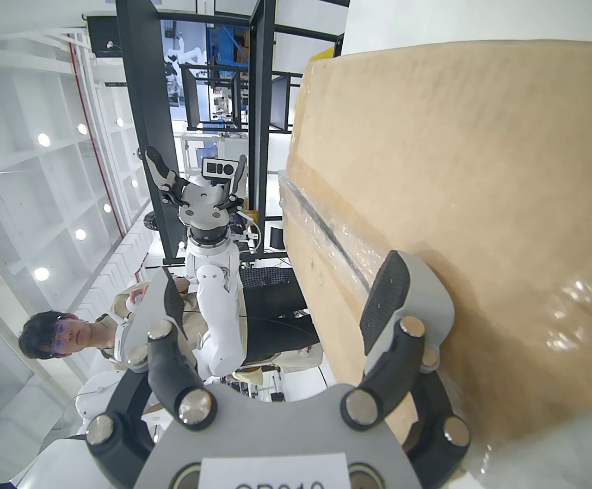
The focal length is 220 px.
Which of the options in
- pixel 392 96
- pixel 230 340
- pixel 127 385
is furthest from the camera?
pixel 230 340

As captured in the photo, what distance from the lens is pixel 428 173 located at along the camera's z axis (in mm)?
94

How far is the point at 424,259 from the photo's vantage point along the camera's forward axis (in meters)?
0.098

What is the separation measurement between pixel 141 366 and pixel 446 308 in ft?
0.337

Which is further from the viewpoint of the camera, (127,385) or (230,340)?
(230,340)

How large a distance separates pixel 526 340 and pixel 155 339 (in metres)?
0.118

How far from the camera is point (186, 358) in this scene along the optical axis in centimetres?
7.0

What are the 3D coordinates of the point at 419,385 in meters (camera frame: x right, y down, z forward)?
(0.041, 0.048, 0.071)

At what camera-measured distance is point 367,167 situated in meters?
0.135

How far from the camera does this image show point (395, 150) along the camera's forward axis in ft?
0.367

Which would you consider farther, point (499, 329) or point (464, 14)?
point (464, 14)

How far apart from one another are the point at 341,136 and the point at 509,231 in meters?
0.121

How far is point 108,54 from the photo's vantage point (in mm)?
2658

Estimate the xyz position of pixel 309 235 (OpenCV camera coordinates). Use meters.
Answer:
(0.016, -0.002, 0.237)

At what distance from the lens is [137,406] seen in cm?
6.4

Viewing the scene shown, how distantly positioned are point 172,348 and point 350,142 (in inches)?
5.87

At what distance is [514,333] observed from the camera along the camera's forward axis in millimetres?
69

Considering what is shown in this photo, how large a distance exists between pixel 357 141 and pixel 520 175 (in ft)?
0.303

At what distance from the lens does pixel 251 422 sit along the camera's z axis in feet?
0.169

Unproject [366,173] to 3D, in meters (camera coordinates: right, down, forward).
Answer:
(0.044, -0.039, 0.136)

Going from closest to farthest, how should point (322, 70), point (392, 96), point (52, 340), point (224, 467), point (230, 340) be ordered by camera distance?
point (224, 467), point (392, 96), point (322, 70), point (230, 340), point (52, 340)

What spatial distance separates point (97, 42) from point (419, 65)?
4.253 meters

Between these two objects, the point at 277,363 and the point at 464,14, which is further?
the point at 277,363
